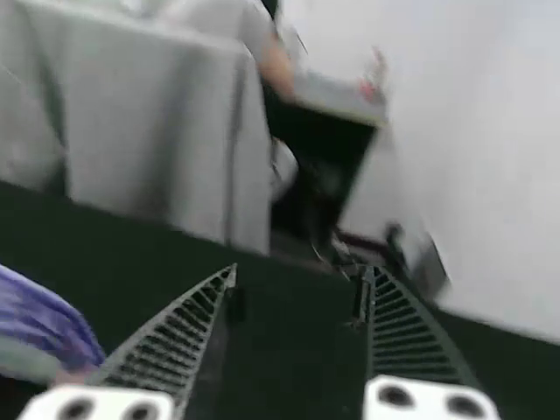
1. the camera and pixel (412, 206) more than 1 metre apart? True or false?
true
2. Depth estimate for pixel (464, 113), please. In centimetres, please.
160.7 centimetres
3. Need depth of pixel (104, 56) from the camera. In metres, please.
0.602 metres
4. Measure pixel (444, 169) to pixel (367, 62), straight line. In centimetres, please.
57.4 centimetres
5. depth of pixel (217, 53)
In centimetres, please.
59.1 centimetres
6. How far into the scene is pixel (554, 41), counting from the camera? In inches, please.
49.1 inches
